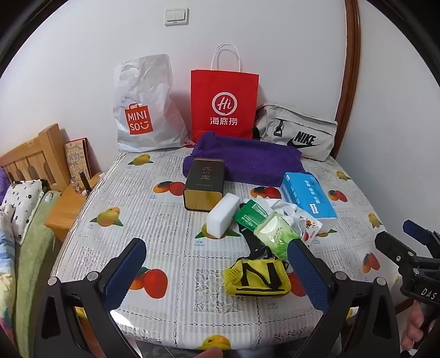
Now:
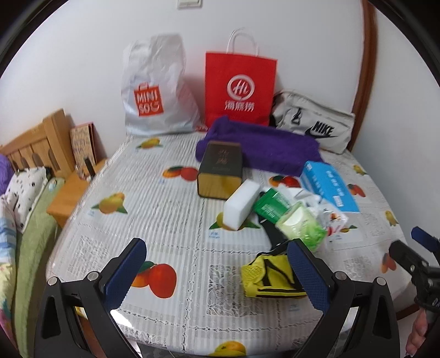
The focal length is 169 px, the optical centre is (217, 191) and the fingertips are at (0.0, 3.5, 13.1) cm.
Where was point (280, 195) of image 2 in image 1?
[258, 206]
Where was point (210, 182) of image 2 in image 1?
[195, 196]
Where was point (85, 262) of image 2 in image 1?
[87, 270]
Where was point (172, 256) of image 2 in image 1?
[163, 262]
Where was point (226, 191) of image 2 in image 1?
[210, 204]
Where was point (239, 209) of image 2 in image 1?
[220, 220]
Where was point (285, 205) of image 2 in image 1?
[263, 215]
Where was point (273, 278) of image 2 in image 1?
[251, 279]
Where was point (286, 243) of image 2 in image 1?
[264, 249]
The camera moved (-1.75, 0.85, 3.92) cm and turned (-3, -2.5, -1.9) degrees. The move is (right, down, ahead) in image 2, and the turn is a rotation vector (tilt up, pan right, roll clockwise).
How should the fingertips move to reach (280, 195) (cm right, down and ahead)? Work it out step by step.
In image 1: (258, 206)
Lens distortion: too large to triangulate
Depth by eye ≈ 29.1 cm
Right of the camera ≈ 11.5 cm
Down from the camera ≈ 0.9 cm
Offset = (right, down, depth) - fingertips = (11.5, 0.9, 29.1) - (0.0, 3.5, 13.1) = (11.5, -2.6, 16.0) cm
Would the fingertips close on that exact spot? no
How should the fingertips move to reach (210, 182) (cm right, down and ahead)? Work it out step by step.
In image 1: (195, 196)
Lens distortion: small
Without the rotation = (195, 196) rotated by (3, 2.5, 1.9) degrees = (202, 187)
Disparity in x = 202 - 210 = -8 px, too small to triangulate
Depth by eye ≈ 30.4 cm
Right of the camera = (x - centre x) * depth / focal length = (210 - 217) * 30.4 / 169 = -1.3 cm
Down from the camera = (y - centre y) * depth / focal length = (182 - 191) * 30.4 / 169 = -1.6 cm
Offset = (right, down, depth) - fingertips = (-1.3, -1.6, 30.4) - (0.0, 3.5, 13.1) = (-1.3, -5.1, 17.3) cm
Would the fingertips close on that exact spot? no
